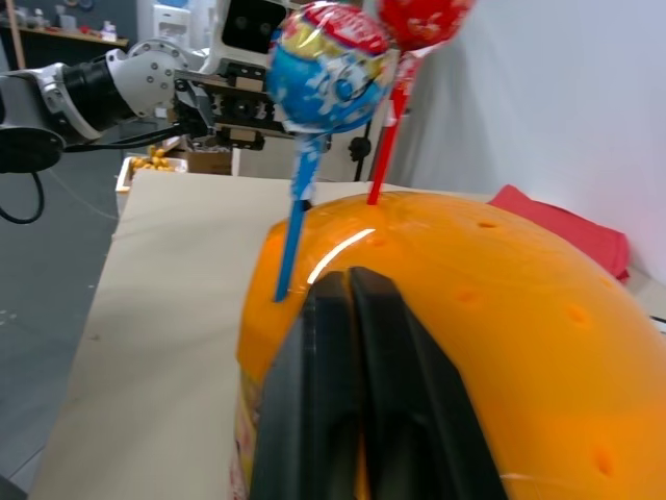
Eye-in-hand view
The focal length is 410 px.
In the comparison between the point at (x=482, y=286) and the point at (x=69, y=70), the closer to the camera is the point at (x=482, y=286).
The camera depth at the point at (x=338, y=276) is 4 in.
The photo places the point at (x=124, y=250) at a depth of 17 in.
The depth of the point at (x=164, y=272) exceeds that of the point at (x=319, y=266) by 11 in.
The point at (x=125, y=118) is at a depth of 13 in.
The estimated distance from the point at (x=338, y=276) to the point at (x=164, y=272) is 14 in.
